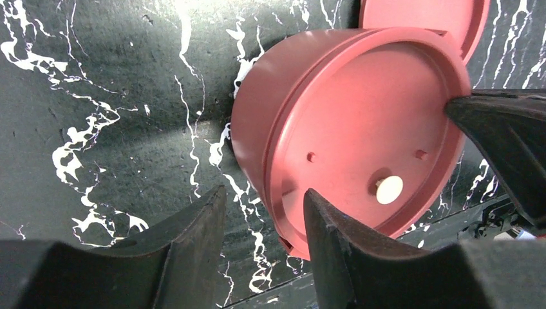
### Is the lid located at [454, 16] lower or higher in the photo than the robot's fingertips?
Higher.

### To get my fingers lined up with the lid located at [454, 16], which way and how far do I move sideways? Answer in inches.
Right: 7.1 in.

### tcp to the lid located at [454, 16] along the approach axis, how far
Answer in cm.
19.2 cm.

